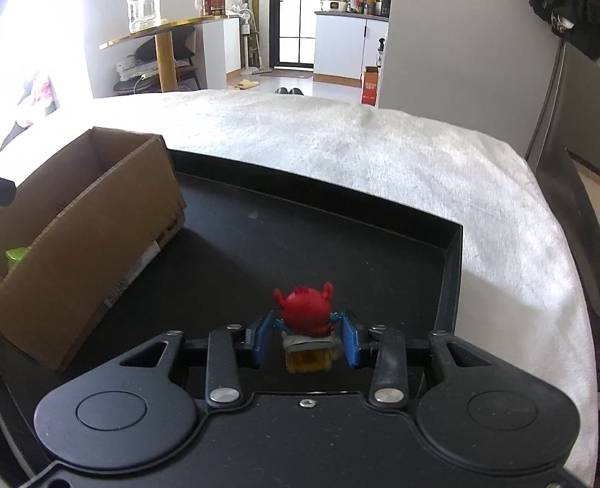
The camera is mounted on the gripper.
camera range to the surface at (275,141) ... 0.422 m
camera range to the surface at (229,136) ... 0.437 m
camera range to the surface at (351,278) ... 0.223 m
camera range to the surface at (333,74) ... 2.353 m
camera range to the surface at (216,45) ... 1.449 m
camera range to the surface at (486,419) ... 0.042 m
